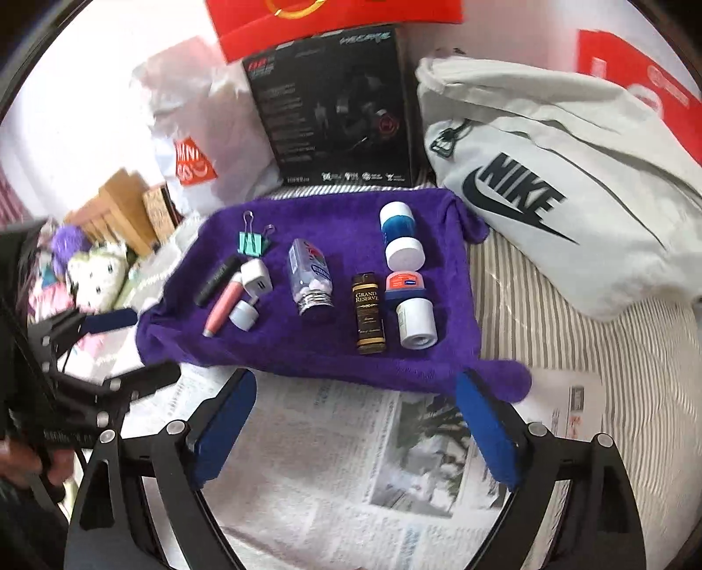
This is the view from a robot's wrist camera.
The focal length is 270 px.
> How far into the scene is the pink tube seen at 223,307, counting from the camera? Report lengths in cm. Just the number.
26.5
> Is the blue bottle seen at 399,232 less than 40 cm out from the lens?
yes
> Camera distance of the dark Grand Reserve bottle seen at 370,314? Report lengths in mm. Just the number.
229
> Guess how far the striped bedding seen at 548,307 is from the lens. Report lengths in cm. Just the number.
21.3
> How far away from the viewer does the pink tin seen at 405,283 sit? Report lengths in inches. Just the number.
9.0
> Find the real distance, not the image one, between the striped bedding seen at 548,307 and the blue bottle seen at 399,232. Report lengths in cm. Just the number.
16.5
